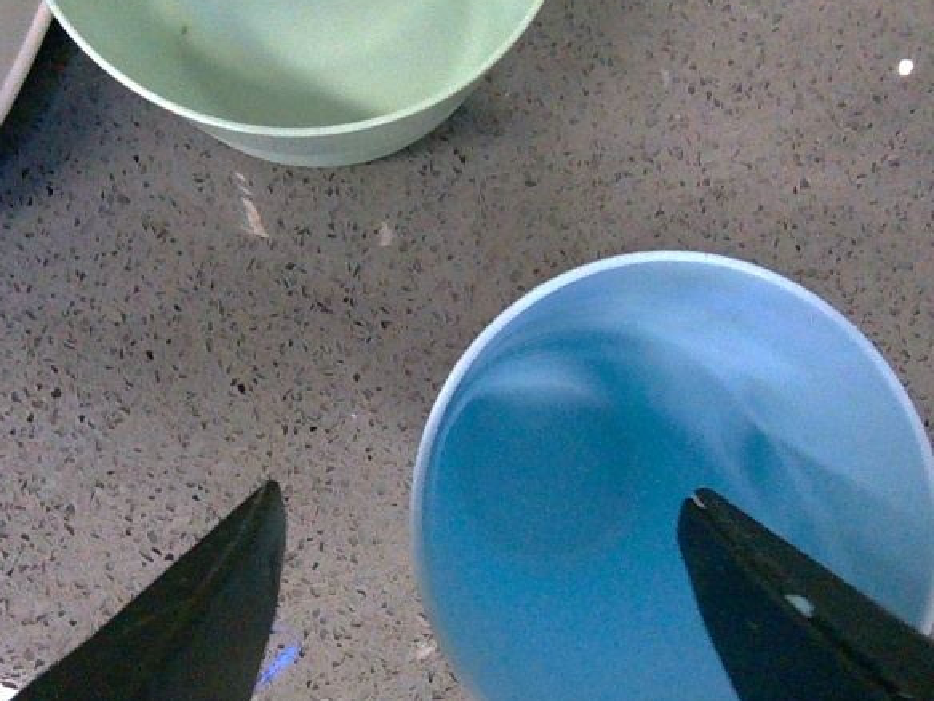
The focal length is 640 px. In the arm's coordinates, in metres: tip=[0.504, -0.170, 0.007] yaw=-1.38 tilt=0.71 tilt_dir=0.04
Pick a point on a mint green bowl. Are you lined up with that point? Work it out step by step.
Mint green bowl: pixel (295, 55)
Spot straight below the gripper: (416, 500)
Offset right in the picture ≈ -0.038 m
Offset up in the picture ≈ 0.121 m
Picture right, in the arm's axes = (cos(yaw), sin(yaw)) = (cos(-1.38), sin(-1.38)) = (0.190, -0.982)
Picture up, in the arm's axes = (-sin(yaw), cos(yaw)) = (0.982, 0.190)
Move = offset right × picture right + offset up × picture up = -0.038 × (0.190, -0.982) + 0.121 × (0.982, 0.190) = (0.112, 0.060) m
Target = tip + move = (0.504, -0.170) + (0.112, 0.060) = (0.616, -0.110) m
Distance to move = √(0.112² + 0.060²) = 0.127 m
Lined up (within 0.02 m)? 0.127 ≥ 0.02, so no
